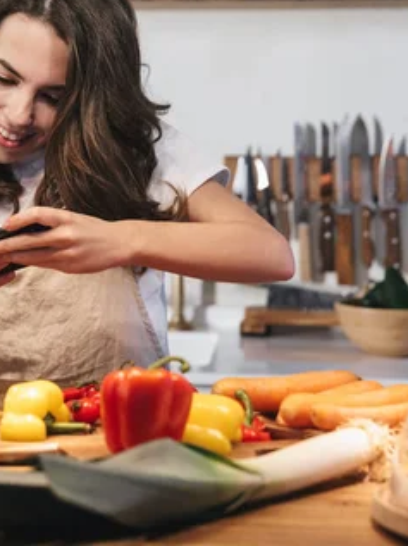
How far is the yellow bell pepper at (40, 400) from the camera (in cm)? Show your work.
Opposite edges: (2, 402), (70, 411)
Actual span parallel to the image plane ≈ 8.3 cm
Span in pixels = sqrt((70 - 2)^2 + (411 - 402)^2) = 69 px
Focal length ≈ 1400 px
Depth = focal length * actual span / span in pixels = 1400 * 8.3 / 69 = 168.4 cm
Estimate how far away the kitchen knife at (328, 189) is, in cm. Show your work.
Opposite edges: (327, 124), (327, 271)
Actual span parallel to the image plane ≈ 38.9 cm
Span in pixels = 271 - 124 = 147 px
Depth = focal length * actual span / span in pixels = 1400 * 38.9 / 147 = 370.5 cm
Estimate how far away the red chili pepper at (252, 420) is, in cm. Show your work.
Opposite edges: (242, 389), (251, 443)
Actual span parallel to the image plane ≈ 6.7 cm
Span in pixels = sqrt((251 - 242)^2 + (443 - 389)^2) = 55 px
Depth = focal length * actual span / span in pixels = 1400 * 6.7 / 55 = 170.5 cm
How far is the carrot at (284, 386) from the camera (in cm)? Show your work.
Opposite edges: (211, 391), (358, 379)
Actual span parallel to the image plane ≈ 19.5 cm
Span in pixels = sqrt((358 - 211)^2 + (391 - 379)^2) = 147 px
Depth = focal length * actual span / span in pixels = 1400 * 19.5 / 147 = 185.7 cm
